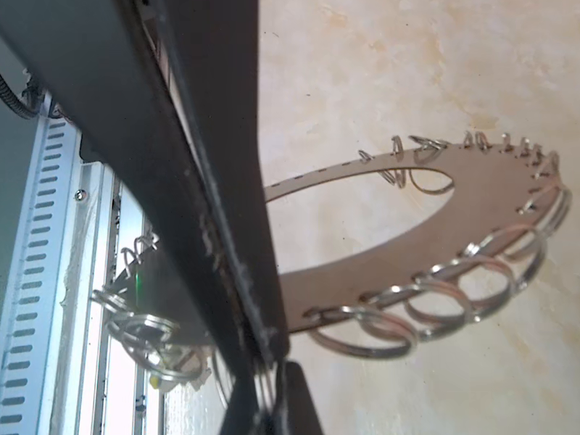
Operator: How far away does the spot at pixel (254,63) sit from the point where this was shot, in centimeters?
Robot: I'd estimate 6.7 centimeters.
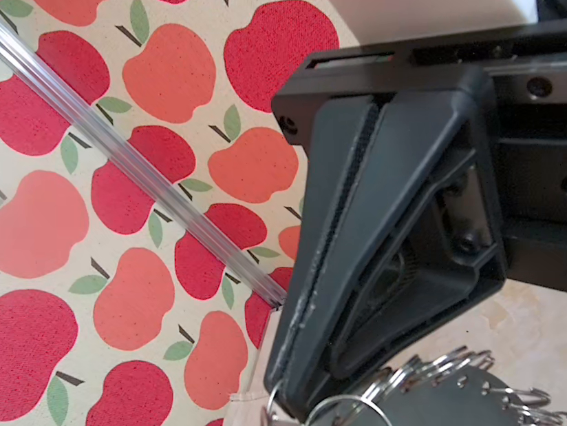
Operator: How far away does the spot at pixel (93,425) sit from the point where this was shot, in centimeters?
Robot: I'd estimate 70.0 centimeters.
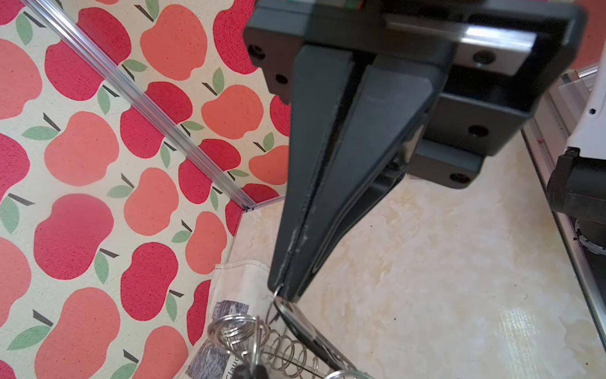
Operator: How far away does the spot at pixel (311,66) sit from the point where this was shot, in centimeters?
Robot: I'd estimate 10.5 centimeters.
